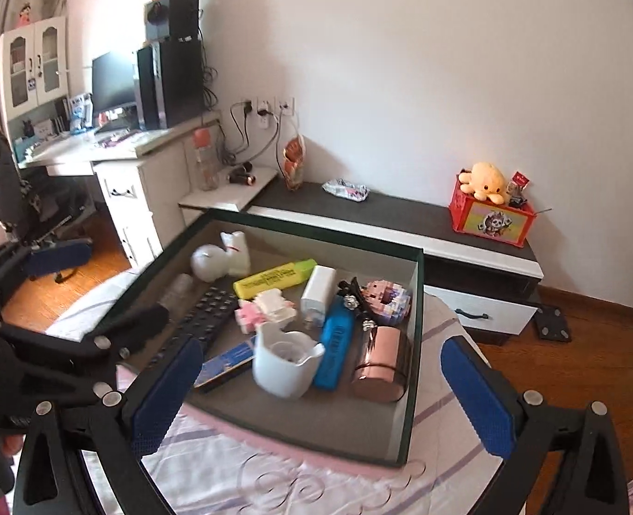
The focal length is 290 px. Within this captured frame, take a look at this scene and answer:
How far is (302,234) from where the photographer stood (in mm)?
345

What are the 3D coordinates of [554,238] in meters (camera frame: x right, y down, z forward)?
(1.208, -0.096, 1.076)

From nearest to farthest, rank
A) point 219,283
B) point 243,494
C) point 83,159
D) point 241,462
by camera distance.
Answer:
1. point 243,494
2. point 241,462
3. point 219,283
4. point 83,159

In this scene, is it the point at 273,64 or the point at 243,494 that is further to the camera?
the point at 273,64

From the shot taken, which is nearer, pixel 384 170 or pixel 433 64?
pixel 433 64

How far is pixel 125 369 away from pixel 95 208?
2.390 meters

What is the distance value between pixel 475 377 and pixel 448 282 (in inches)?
38.82

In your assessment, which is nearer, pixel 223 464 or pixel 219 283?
pixel 223 464

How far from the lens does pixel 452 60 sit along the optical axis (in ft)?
2.645

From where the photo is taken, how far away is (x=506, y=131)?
2.953 ft

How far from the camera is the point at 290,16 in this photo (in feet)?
2.788

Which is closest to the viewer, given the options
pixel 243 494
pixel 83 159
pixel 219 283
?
pixel 243 494

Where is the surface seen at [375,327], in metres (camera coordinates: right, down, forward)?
(0.051, 0.061, 0.242)

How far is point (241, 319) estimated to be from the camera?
26.4 centimetres

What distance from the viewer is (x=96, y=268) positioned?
1.348 metres

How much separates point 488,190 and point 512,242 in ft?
0.849

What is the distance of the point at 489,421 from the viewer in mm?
70

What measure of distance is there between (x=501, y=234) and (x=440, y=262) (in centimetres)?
28.8

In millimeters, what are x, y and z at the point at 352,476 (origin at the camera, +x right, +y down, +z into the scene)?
(27, 168, 172)

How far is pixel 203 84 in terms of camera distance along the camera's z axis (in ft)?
3.610

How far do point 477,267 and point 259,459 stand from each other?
0.948m

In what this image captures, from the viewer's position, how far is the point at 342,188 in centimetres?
119.1

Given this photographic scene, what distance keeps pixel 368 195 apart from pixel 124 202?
40.01 inches
